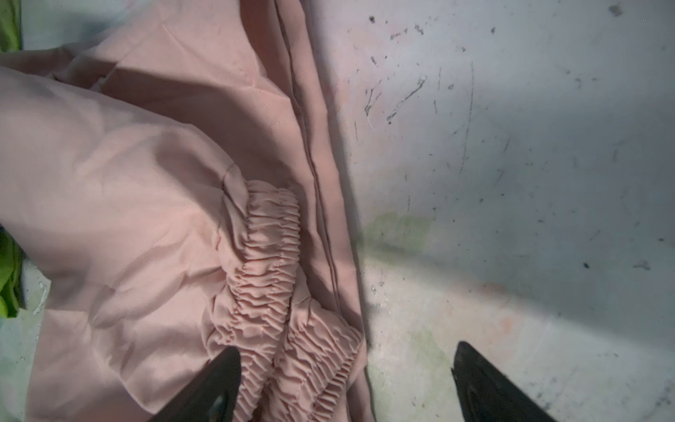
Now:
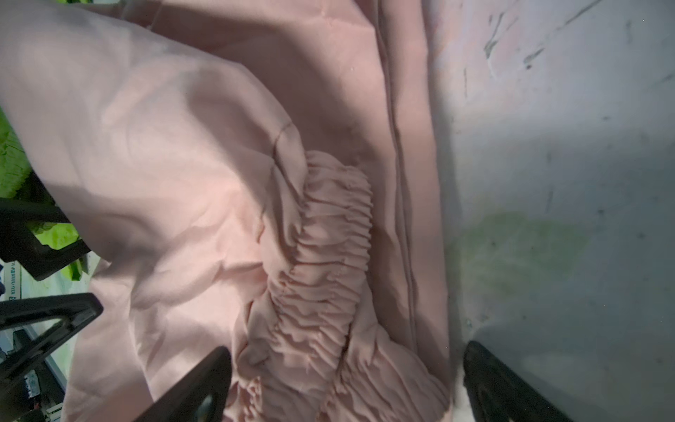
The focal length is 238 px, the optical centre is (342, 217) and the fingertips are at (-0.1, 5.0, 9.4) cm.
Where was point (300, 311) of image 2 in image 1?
[253, 296]
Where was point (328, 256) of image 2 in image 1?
[269, 253]
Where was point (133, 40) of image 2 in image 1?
[102, 111]
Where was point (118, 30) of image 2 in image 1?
[86, 101]
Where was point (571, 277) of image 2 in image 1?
[425, 249]
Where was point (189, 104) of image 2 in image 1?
[157, 160]
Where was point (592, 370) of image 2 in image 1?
[441, 304]
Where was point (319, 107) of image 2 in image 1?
[258, 146]
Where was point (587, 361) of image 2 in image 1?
[438, 299]
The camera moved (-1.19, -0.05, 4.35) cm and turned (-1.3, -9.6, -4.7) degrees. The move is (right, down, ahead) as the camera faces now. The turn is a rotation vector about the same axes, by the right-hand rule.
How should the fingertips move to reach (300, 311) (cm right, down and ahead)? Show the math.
Match in image 1: (253, 296)
Lens distortion: small
Corrected for the turn = (253, 296) rotated by (1.3, 9.6, 4.7) degrees = (291, 281)
Disparity in y = 281 − 311 = -30 px
Pixels from centre = 281 − 217 = 64 px
Depth = (focal length × move down − pixels from centre × move ahead) / disparity = (238 × (-0.05) − 64 × 4.35) / (-30) = (-11.9 − 278.4) / (-30) = -290.3 / (-30) = 9.7 cm
Right of the camera ≈ -1.7 cm
Down from the camera ≈ 3.6 cm
From the fingertips = (right, down, depth) − fingertips = (-1.7, 3.6, 9.7) − (-0.1, 5.0, 9.4) = (-1.6, -1.4, 0.3) cm
Would the fingertips close on that exact spot? maybe
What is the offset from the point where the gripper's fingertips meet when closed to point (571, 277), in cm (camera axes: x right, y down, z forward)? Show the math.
Match in image 1: (425, 249)
Lens distortion: small
Corrected for the turn = (425, 249) rotated by (1.3, 9.6, 4.7) degrees = (470, 255)
Disparity in x = 470 − 571 = -101 px
Pixels from centre = 470 − 342 = 128 px
Depth = (focal length × move right − pixels from centre × move ahead) / disparity = (238 × (-1.19) − 128 × 4.35) / (-101) = (-283.22 − 556.8) / (-101) = -840.02 / (-101) = 8.3 cm
Right of the camera ≈ 8.0 cm
Down from the camera ≈ 1.9 cm
From the fingertips = (right, down, depth) − fingertips = (8.0, 1.9, 8.3) − (-0.1, 5.0, 9.4) = (8.1, -3.1, -1.1) cm
Would the fingertips close on that exact spot? no
